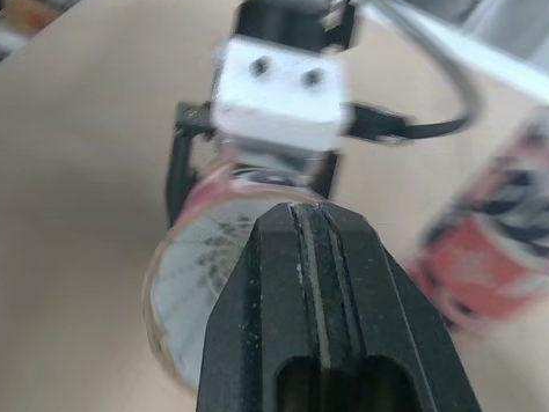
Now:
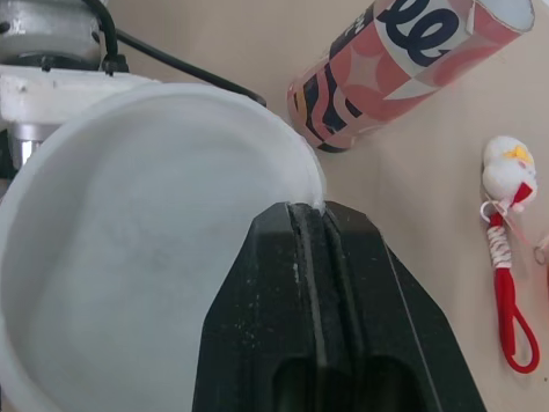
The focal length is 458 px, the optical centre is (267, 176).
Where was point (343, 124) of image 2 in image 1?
[451, 323]
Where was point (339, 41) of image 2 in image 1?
[433, 232]
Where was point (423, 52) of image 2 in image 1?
[542, 244]
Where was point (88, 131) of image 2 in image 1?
moved
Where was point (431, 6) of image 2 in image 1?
[547, 195]
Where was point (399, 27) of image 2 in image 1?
[506, 219]
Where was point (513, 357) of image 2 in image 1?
out of view
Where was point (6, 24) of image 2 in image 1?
moved
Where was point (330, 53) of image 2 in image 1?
[425, 246]
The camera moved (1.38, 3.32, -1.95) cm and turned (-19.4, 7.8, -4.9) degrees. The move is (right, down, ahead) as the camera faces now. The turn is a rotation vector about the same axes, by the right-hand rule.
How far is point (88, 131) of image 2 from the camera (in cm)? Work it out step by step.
Match in image 1: it moved, so can't triangulate
Depth ≈ 8.3 cm
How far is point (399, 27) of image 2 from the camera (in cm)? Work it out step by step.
Match in image 1: (506, 219)
Lens distortion: small
With the camera's turn undone = (506, 219) rotated by (19.4, -7.8, 4.9) degrees = (437, 81)
Parallax in y = 81 - 27 = 54 px
Pixels from centre = 81 - 176 = -95 px
Depth = (focal length · move down - pixels from centre · move ahead) / parallax = (458 · 3.32 - (-95) · (-1.95)) / 54 = (1520.56 - 185.25) / 54 = 1335.31 / 54 = 24.7 cm
